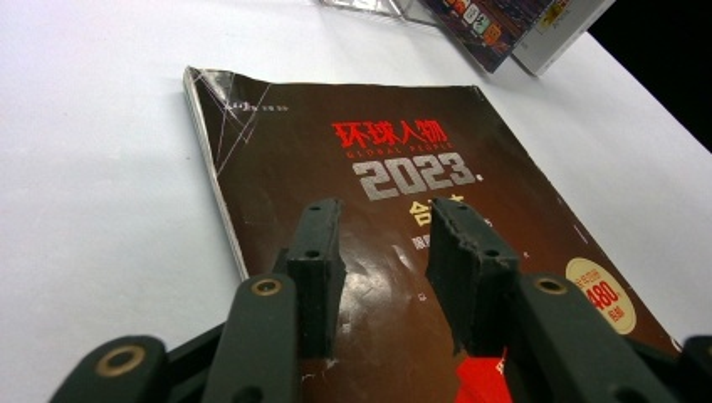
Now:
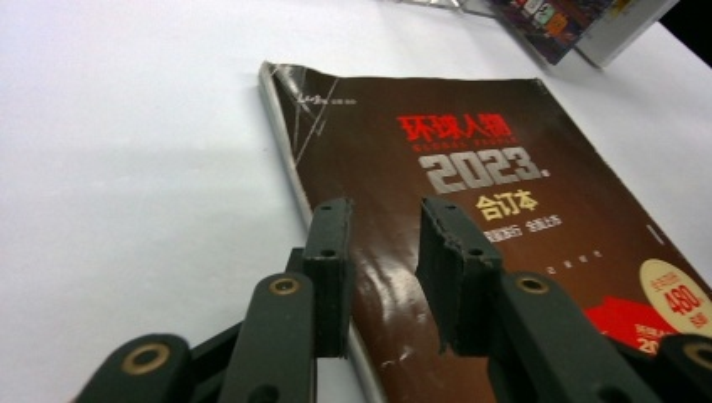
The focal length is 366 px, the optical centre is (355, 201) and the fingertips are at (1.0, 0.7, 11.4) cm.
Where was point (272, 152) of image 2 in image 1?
[195, 161]
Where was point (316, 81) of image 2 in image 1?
[245, 87]
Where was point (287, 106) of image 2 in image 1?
[213, 113]
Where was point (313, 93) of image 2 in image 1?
[241, 99]
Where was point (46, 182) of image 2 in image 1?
out of view
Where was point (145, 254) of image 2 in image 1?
[40, 274]
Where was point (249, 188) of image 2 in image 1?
[167, 199]
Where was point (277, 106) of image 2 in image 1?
[200, 113]
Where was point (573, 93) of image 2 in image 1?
[509, 100]
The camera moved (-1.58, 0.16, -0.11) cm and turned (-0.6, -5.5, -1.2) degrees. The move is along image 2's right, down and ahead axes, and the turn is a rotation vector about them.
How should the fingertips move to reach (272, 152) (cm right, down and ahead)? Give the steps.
Same point in image 1: (195, 161)
Lens distortion: small
Corrected for the turn = (195, 161) rotated by (0.6, 5.5, 1.2) degrees = (236, 156)
Shift in x = 236 - 272 = -36 px
Pixels from centre = 236 - 355 = -119 px
Depth = (focal length * move right - pixels from centre * move ahead) / shift = (366 * (-1.58) - (-119) * (-0.11)) / (-36) = (-578.28 - 13.09) / (-36) = -591.37 / (-36) = 16.4 cm
Right of the camera = (x - centre x) * depth / focal length = (272 - 355) * 16.4 / 366 = -3.7 cm
Down from the camera = (y - centre y) * depth / focal length = (152 - 201) * 16.4 / 366 = -2.2 cm
Offset = (right, down, depth) - fingertips = (-3.7, -2.2, 16.4) - (1.0, 0.7, 11.4) = (-4.7, -2.9, 5.0) cm
Between the fingers? no
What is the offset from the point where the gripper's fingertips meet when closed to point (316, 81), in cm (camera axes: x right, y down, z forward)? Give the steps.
Same point in image 1: (245, 87)
Lens distortion: small
Corrected for the turn = (245, 87) rotated by (0.6, 5.5, 1.2) degrees = (284, 84)
Shift in x = 284 - 316 = -32 px
Pixels from centre = 284 - 355 = -71 px
Depth = (focal length * move right - pixels from centre * move ahead) / shift = (366 * (-1.58) - (-71) * (-0.11)) / (-32) = (-578.28 - 7.81) / (-32) = -586.09 / (-32) = 18.3 cm
Right of the camera = (x - centre x) * depth / focal length = (316 - 355) * 18.3 / 366 = -2.0 cm
Down from the camera = (y - centre y) * depth / focal length = (81 - 201) * 18.3 / 366 = -6.0 cm
Offset = (right, down, depth) - fingertips = (-2.0, -6.0, 18.3) - (1.0, 0.7, 11.4) = (-3.0, -6.7, 6.9) cm
Between the fingers? no
